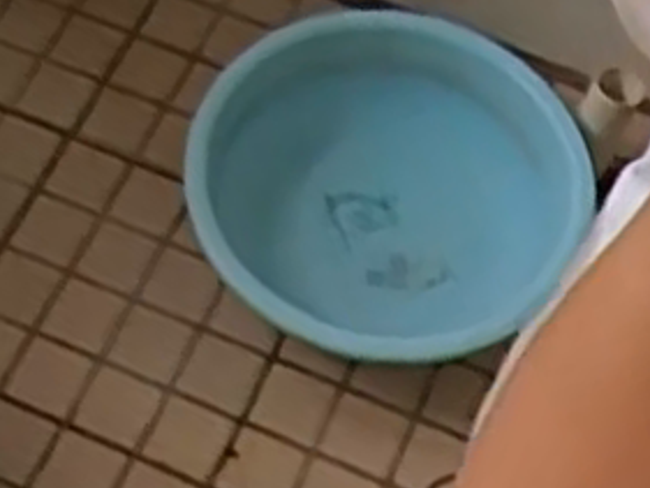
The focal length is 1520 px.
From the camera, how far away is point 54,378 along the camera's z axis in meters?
1.452

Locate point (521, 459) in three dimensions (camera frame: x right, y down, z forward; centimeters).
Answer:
(4.4, 4.8, 35.0)

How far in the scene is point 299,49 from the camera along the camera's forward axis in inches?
58.78

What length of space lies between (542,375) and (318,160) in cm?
115.3

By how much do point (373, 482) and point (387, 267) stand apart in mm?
230

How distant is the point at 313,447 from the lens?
4.698 feet

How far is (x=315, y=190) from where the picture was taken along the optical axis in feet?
4.965

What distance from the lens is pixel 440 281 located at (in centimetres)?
155.7

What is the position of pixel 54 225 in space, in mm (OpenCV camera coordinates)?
(-275, -18, 1528)

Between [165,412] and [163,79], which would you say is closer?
[165,412]

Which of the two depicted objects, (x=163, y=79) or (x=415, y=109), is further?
(x=163, y=79)

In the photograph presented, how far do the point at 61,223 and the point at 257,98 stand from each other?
0.811ft

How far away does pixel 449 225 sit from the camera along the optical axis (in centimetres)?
153.8

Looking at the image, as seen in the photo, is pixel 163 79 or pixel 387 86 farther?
pixel 163 79

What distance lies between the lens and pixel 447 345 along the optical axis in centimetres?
136.0

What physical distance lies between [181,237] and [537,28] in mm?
519

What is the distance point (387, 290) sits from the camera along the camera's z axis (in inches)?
59.62

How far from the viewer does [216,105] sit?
4.695 ft

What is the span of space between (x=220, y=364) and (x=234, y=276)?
0.107 meters

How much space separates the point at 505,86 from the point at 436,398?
321mm

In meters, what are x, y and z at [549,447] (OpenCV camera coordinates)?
(0.050, 0.045, 0.347)
